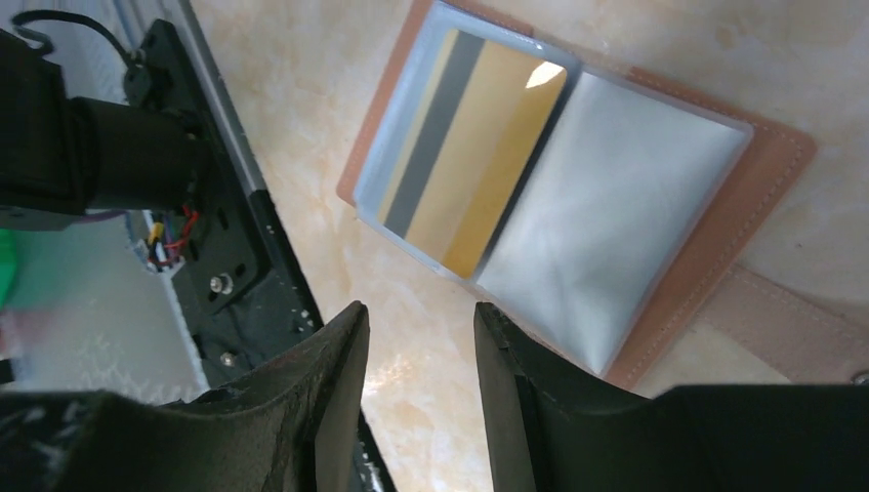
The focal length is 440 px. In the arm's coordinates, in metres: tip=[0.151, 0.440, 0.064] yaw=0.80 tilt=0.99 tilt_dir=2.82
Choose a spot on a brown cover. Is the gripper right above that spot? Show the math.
Brown cover: at (777, 158)
Going straight down, the gripper lands at: (484, 296)
Offset right in the image: about 0.099 m
Offset up in the image: about 0.049 m
Image right, in the arm's axes = (cos(yaw), sin(yaw)) = (cos(0.80), sin(0.80)) = (0.697, 0.717)
Image up, in the arm's axes = (-sin(yaw), cos(yaw)) = (-0.717, 0.697)
Move = offset right * image right + offset up * image up = 0.099 * (0.697, 0.717) + 0.049 * (-0.717, 0.697) = (0.034, 0.105) m
New position = tip + move = (0.151, 0.440) + (0.034, 0.105) = (0.185, 0.545) m
Distance to move = sqrt(0.034^2 + 0.105^2) = 0.110 m
Lined up (within 0.02 m)? 0.110 >= 0.02, so no
